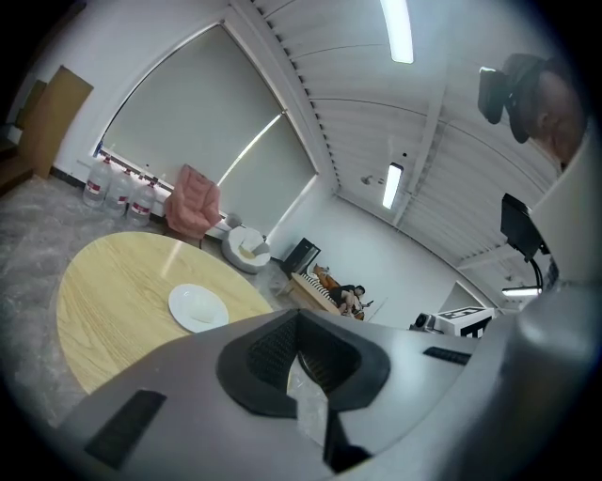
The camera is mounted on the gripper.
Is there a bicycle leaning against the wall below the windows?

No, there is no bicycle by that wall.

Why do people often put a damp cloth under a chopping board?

It stops the board from slipping while they cut.

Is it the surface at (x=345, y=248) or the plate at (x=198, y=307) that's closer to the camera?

The plate at (x=198, y=307)

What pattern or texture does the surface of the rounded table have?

Light wood grain

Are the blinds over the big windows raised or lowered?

The blinds are lowered, covering the windows.

